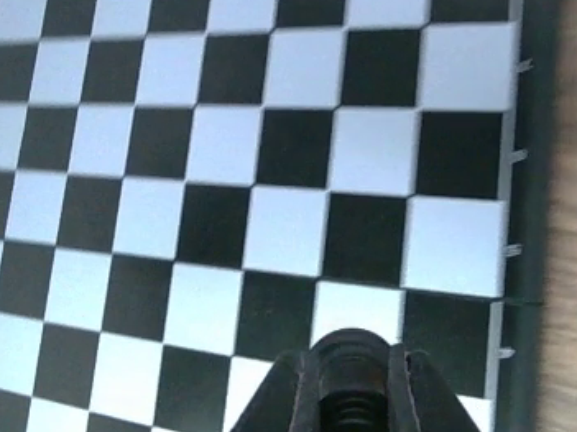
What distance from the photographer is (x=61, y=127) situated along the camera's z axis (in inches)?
11.76

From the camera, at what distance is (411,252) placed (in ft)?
0.732

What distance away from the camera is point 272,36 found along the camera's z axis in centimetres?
25.5

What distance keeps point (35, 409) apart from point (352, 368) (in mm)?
228

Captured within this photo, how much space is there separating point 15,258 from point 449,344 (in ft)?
0.652

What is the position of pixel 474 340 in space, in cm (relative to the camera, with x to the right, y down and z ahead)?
(6.1, 4.1, 21.2)

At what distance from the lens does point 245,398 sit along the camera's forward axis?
0.245m

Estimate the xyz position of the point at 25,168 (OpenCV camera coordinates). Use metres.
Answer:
(-0.121, -0.023, 0.306)

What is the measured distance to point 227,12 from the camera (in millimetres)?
265

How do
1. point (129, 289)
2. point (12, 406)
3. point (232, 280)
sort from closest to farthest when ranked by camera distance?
point (232, 280) < point (129, 289) < point (12, 406)

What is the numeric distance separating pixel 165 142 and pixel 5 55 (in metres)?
0.110

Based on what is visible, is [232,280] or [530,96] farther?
[232,280]

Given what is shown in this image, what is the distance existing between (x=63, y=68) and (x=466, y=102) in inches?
7.43

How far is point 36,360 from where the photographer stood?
0.954ft

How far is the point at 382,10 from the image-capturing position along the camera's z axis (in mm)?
236

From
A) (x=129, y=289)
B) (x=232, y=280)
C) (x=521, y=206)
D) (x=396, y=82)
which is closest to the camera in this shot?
(x=521, y=206)

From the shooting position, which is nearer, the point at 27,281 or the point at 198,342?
the point at 198,342

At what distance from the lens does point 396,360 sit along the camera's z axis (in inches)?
3.42

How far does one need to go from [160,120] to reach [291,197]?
2.82 inches

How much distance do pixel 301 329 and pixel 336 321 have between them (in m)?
0.014

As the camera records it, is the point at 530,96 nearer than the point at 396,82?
Yes

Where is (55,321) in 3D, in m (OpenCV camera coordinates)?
(-0.100, 0.044, 0.288)

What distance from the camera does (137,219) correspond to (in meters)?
0.275
